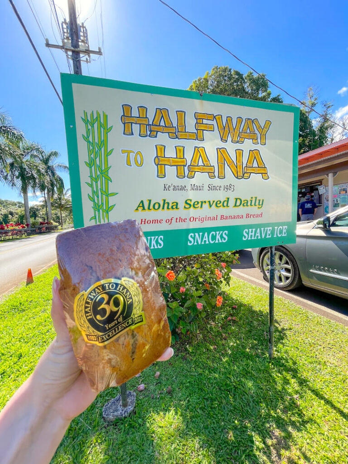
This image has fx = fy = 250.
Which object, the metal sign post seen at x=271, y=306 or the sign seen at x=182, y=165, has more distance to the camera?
the metal sign post
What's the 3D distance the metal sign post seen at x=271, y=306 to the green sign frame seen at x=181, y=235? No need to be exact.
1.0 metres
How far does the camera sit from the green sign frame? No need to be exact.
1.7 metres
